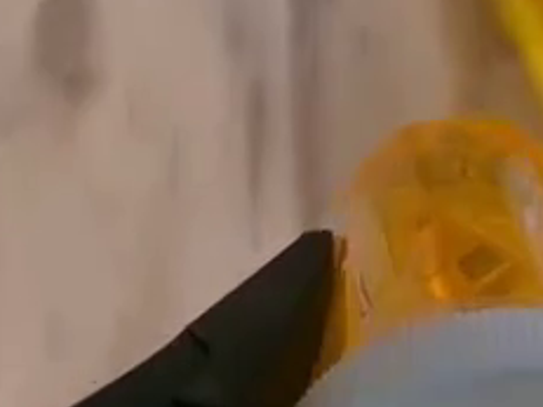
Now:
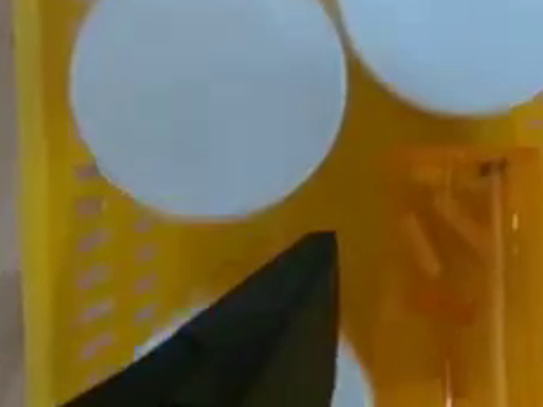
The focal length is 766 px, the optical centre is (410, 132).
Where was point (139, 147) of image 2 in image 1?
out of view
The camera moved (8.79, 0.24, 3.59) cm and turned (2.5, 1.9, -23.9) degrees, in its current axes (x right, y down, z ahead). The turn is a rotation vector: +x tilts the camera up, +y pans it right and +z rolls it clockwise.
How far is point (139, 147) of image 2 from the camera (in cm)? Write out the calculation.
Same point in image 1: out of view, so can't triangulate
Depth ≈ 12.3 cm
